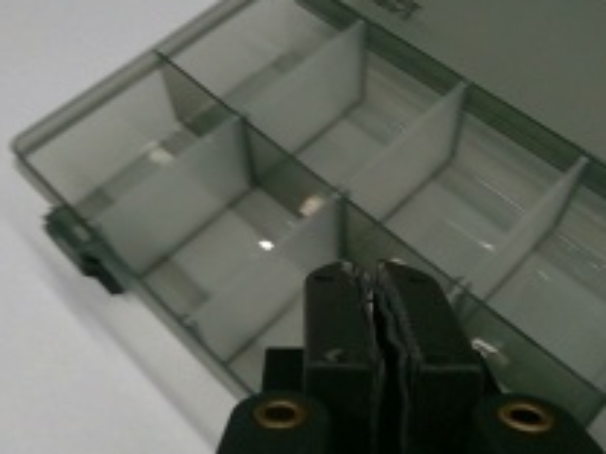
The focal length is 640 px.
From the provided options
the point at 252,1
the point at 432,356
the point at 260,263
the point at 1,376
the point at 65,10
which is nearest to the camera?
the point at 432,356

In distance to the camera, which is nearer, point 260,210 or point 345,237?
point 345,237

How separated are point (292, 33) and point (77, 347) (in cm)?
15.5

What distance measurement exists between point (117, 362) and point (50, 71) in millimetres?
151

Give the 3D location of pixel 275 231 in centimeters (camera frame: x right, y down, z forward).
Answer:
(-1.0, 0.2, 23.8)

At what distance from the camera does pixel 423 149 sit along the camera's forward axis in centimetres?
22.4

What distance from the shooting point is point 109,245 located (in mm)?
192

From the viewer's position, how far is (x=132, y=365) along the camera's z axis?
215 millimetres

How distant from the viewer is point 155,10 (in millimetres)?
311

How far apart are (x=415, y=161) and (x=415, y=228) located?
0.026m

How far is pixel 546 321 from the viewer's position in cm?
21.2

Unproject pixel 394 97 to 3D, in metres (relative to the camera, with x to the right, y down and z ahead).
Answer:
(0.037, -0.052, 0.260)

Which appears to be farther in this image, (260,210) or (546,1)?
(546,1)

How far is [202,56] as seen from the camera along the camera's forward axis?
253 millimetres

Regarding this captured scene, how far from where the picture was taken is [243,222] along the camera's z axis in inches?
9.48

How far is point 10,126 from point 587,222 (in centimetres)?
23.9

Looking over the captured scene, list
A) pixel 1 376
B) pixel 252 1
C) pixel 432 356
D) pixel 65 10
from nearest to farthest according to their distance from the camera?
pixel 432 356
pixel 1 376
pixel 252 1
pixel 65 10

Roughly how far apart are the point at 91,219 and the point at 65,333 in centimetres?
5.1

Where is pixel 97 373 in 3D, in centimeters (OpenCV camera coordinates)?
(-7.0, 5.0, 21.4)

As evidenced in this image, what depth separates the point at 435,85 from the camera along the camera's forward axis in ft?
0.769

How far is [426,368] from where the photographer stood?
7.0cm

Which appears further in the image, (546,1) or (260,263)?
(546,1)

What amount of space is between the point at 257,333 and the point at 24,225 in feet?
0.350
